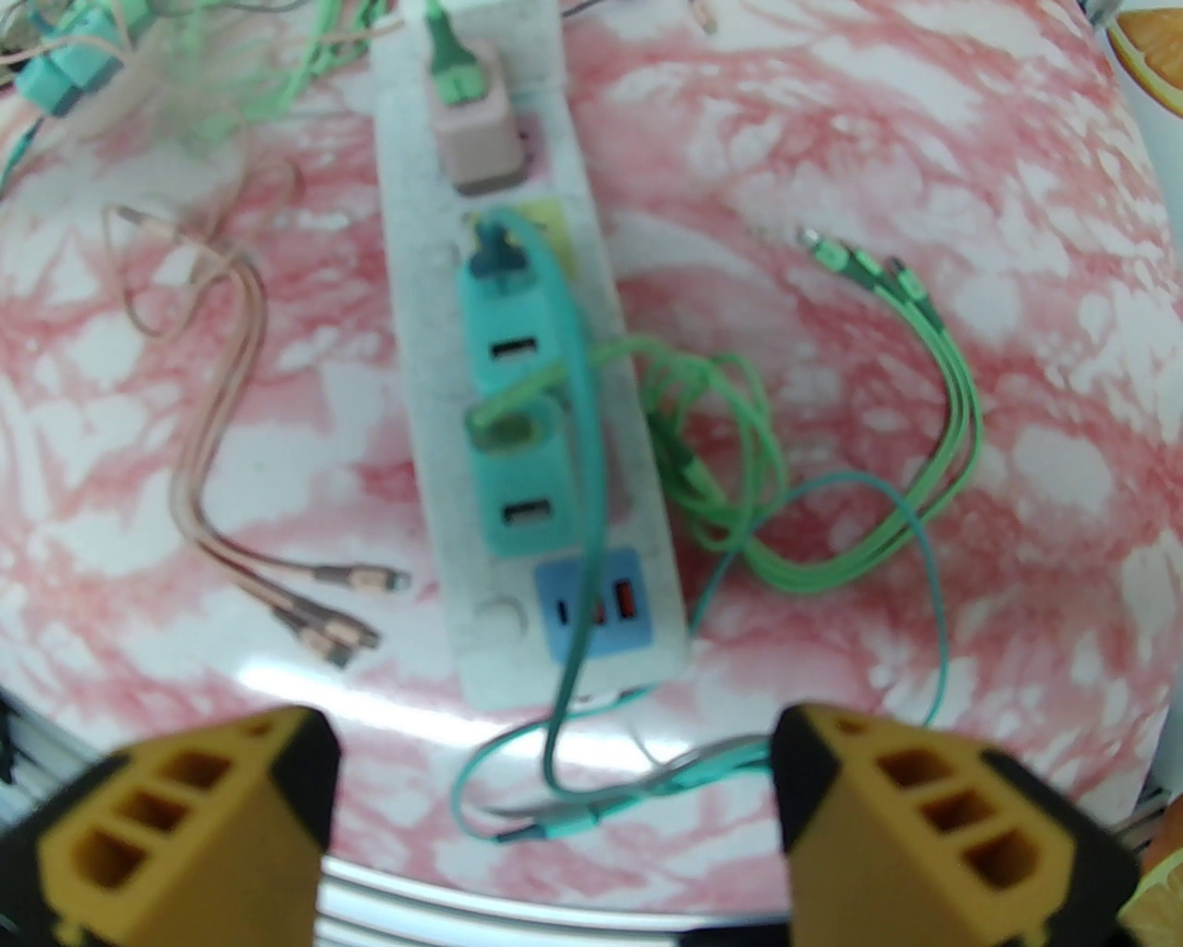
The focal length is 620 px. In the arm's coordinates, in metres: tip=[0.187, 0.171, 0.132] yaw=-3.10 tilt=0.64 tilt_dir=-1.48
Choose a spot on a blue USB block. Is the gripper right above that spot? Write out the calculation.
Blue USB block: at (601, 605)
Where the gripper would land: (576, 656)
Error right in the image ≈ 0.008 m
Error up in the image ≈ 0.017 m
Image right, in the arm's axes = (cos(yaw), sin(yaw)) = (cos(-3.10), sin(-3.10)) = (-0.999, -0.042)
Image up, in the arm's axes = (-sin(yaw), cos(yaw)) = (0.042, -0.999)
Move = error right × image right + error up × image up = 0.008 × (-0.999, -0.042) + 0.017 × (0.042, -0.999) = (-0.007, -0.017) m
Target = tip + move = (0.187, 0.171) + (-0.007, -0.017) = (0.180, 0.154) m
Length of the move = √((-0.007)² + (-0.017)²) = 0.018 m
Lined up (within 0.02 m)? 0.018 < 0.02, so yes
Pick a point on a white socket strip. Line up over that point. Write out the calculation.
White socket strip: at (420, 444)
Where the gripper would land: (576, 656)
Error right in the image ≈ -0.051 m
Error up in the image ≈ 0.069 m
Image right, in the arm's axes = (cos(yaw), sin(yaw)) = (cos(-3.10), sin(-3.10)) = (-0.999, -0.042)
Image up, in the arm's axes = (-sin(yaw), cos(yaw)) = (0.042, -0.999)
Move = error right × image right + error up × image up = -0.051 × (-0.999, -0.042) + 0.069 × (0.042, -0.999) = (0.054, -0.067) m
Target = tip + move = (0.187, 0.171) + (0.054, -0.067) = (0.241, 0.104) m
Length of the move = √(0.054² + (-0.067)²) = 0.086 m
Lined up before moving (within 0.02 m)? 0.086 ≥ 0.02, so no
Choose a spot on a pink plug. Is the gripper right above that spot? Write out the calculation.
Pink plug: at (475, 140)
Where the gripper would land: (576, 656)
Error right in the image ≈ -0.028 m
Error up in the image ≈ 0.159 m
Image right, in the arm's axes = (cos(yaw), sin(yaw)) = (cos(-3.10), sin(-3.10)) = (-0.999, -0.042)
Image up, in the arm's axes = (-sin(yaw), cos(yaw)) = (0.042, -0.999)
Move = error right × image right + error up × image up = -0.028 × (-0.999, -0.042) + 0.159 × (0.042, -0.999) = (0.035, -0.158) m
Target = tip + move = (0.187, 0.171) + (0.035, -0.158) = (0.222, 0.013) m
Length of the move = √(0.035² + (-0.158)²) = 0.162 m
Lined up (within 0.02 m)? 0.162 ≥ 0.02, so no
